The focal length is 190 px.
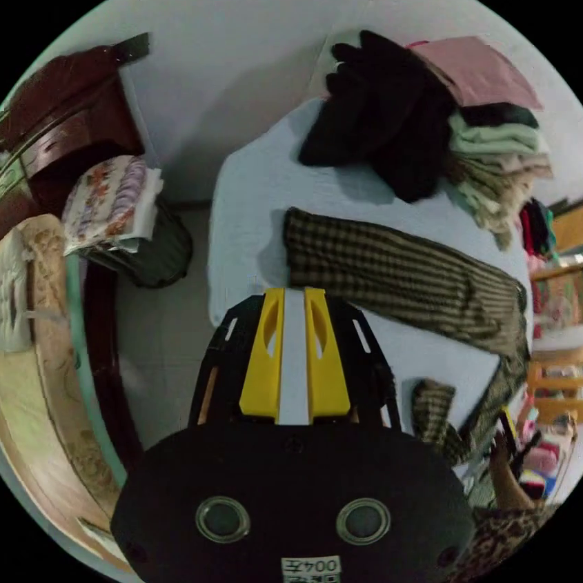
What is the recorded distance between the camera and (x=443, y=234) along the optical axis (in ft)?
1.113

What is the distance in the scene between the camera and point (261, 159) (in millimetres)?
263

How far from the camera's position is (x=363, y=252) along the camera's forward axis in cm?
26.3

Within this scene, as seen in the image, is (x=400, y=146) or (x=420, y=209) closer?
(x=400, y=146)

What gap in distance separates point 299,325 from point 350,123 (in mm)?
338

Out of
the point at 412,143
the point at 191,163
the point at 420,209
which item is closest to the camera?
the point at 412,143

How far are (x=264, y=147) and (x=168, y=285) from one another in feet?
3.192

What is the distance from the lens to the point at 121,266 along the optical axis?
0.586 metres

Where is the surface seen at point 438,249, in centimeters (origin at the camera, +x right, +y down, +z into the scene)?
(29.0, -8.4, 31.5)

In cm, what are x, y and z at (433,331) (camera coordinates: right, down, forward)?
(25.2, 7.0, 28.6)

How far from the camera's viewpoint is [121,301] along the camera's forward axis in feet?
2.887

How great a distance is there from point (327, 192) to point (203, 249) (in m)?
0.977

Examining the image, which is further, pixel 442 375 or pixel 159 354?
pixel 159 354

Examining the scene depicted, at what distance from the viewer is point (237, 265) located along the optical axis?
232 mm

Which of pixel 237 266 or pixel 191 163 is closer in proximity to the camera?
pixel 237 266

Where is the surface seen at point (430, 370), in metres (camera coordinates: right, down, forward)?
(0.246, 0.139, 0.274)

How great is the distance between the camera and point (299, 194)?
0.866 ft

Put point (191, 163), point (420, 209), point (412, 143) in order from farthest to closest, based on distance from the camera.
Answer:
1. point (191, 163)
2. point (420, 209)
3. point (412, 143)

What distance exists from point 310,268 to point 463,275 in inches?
14.68

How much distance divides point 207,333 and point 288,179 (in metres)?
0.955

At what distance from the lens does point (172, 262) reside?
84.6cm

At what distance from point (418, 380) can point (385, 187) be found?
0.350 meters

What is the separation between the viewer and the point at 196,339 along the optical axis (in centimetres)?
97.8
